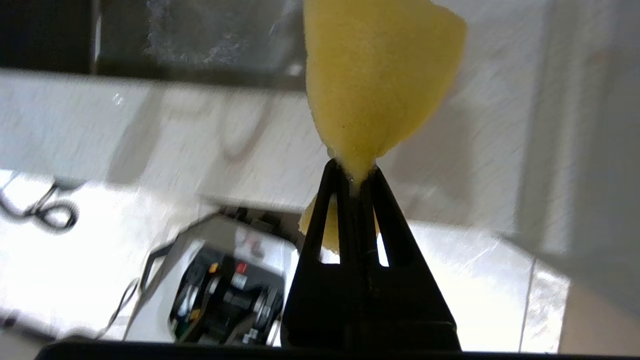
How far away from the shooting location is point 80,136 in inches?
12.16

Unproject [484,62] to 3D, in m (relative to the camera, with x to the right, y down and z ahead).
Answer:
(0.130, -0.095, 0.251)

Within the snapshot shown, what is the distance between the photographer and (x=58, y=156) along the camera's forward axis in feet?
1.029

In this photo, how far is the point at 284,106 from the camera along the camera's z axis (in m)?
0.279

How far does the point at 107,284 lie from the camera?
49.02 inches

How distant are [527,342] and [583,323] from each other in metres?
0.173

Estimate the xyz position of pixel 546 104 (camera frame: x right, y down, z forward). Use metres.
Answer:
(0.168, -0.058, 0.235)

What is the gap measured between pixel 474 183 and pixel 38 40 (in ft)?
1.854

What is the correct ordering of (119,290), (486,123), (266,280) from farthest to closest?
1. (119,290)
2. (266,280)
3. (486,123)

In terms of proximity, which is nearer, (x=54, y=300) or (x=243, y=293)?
(x=243, y=293)

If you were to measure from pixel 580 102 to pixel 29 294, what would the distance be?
1.796 meters

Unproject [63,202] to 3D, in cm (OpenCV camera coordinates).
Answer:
(-101.2, 7.5, 126.0)

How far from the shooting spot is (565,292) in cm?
99.4

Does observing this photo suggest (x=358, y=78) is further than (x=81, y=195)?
No

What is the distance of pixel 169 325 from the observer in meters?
1.006

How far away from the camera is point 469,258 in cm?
101.9

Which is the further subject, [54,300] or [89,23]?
[54,300]

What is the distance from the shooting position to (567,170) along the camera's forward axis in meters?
0.213

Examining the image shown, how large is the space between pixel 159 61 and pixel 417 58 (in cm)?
52.5

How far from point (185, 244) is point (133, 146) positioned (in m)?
0.763

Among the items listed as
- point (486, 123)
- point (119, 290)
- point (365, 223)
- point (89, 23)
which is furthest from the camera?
point (119, 290)

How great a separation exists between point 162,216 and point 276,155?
108.7cm

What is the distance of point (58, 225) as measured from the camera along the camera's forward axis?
49.64 inches
